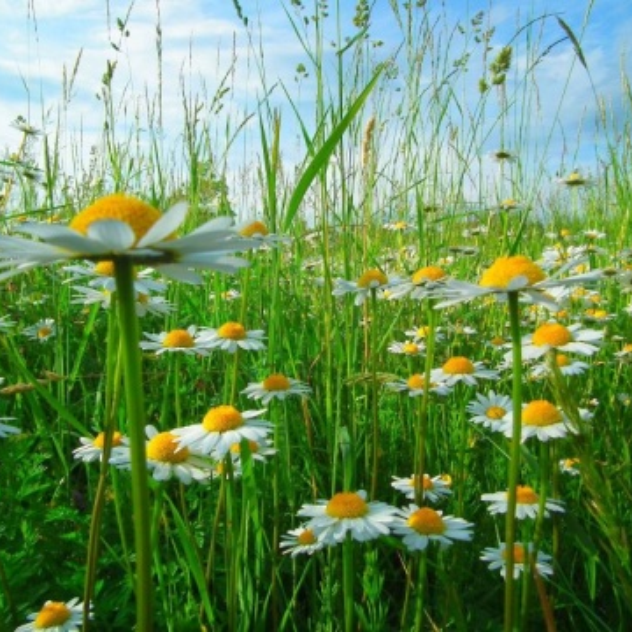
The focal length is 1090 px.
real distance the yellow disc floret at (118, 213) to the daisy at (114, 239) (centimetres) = 2.4
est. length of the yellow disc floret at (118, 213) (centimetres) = 1.5
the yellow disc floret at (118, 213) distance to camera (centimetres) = 19.0
